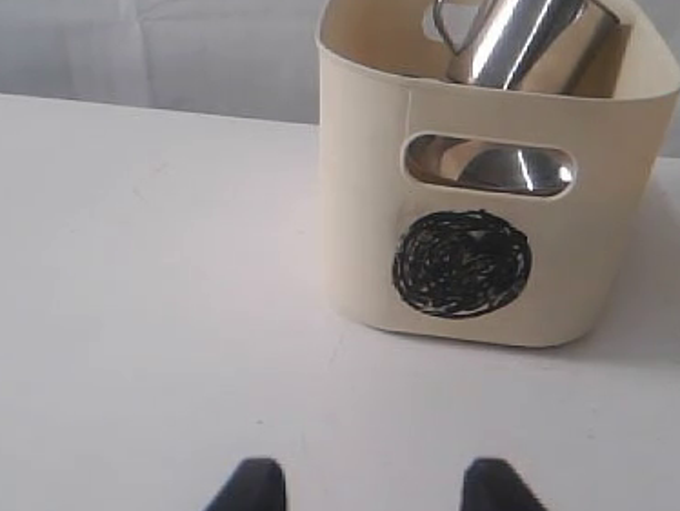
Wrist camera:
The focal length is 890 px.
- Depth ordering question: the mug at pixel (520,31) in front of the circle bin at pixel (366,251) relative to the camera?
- No
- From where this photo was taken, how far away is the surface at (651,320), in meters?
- The depth is 0.505 meters.
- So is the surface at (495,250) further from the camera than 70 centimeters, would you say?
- No
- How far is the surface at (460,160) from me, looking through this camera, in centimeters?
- 42.6 centimeters, roughly.
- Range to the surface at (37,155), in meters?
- Roughly 0.636 meters.
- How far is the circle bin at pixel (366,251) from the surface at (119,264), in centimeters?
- Best guess: 15.7 centimeters.
